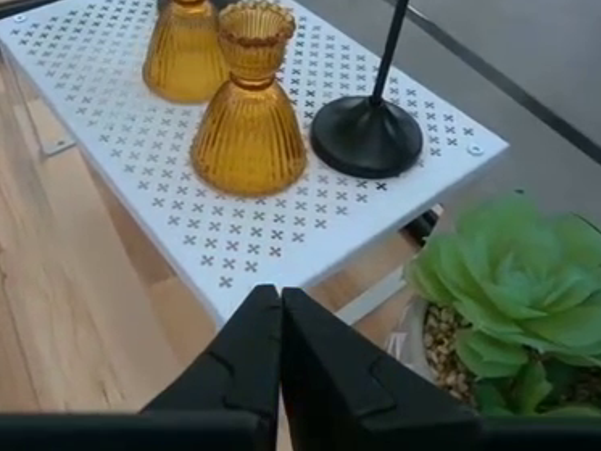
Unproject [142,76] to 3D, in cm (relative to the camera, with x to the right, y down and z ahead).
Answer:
(-10.8, -10.2, 34.3)

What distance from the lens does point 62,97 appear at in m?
0.330

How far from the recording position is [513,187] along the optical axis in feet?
5.817

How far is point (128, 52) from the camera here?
0.367m

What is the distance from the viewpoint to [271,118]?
0.279 meters

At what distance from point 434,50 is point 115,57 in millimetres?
2063

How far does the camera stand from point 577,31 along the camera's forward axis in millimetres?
2414

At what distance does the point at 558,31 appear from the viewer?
7.878 ft

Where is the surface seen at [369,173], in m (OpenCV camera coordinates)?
(0.039, -0.031, 0.312)

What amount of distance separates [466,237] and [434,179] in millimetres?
60

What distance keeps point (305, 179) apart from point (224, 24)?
0.339 ft

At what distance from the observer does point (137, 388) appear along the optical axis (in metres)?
0.356

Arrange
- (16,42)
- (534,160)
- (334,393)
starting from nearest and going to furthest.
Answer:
(334,393), (16,42), (534,160)

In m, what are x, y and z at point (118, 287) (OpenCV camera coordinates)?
(-0.145, 0.050, 0.402)

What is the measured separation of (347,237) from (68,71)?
0.227 metres

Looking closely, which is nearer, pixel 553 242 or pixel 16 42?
pixel 553 242

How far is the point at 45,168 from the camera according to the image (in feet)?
1.538

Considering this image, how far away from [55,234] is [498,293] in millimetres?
346

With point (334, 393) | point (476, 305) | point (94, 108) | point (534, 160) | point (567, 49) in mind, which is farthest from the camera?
point (567, 49)

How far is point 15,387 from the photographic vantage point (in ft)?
1.127

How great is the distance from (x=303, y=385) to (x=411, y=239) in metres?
0.403

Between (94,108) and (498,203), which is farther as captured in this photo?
(94,108)

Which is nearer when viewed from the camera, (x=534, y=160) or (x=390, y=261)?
(x=390, y=261)
